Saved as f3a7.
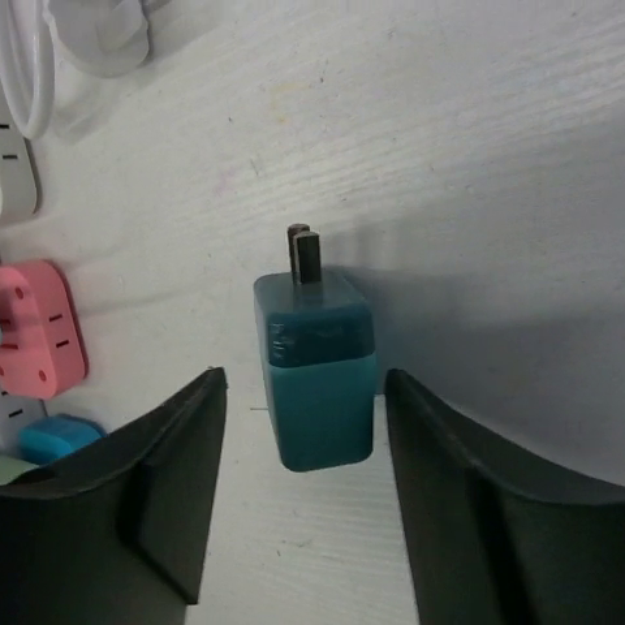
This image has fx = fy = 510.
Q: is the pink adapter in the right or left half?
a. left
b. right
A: a
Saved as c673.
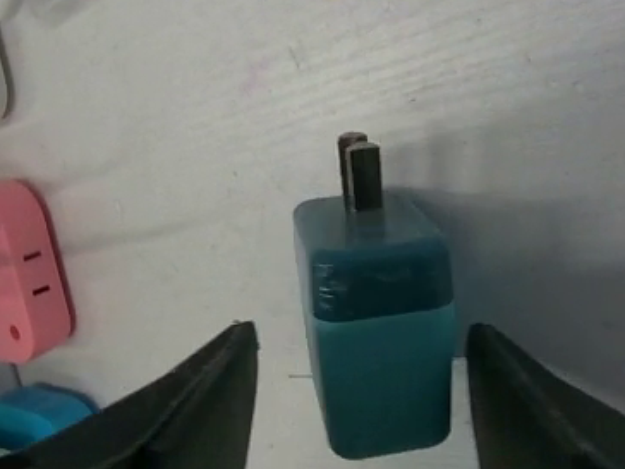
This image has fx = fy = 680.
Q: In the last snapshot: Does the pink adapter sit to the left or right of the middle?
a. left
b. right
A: a
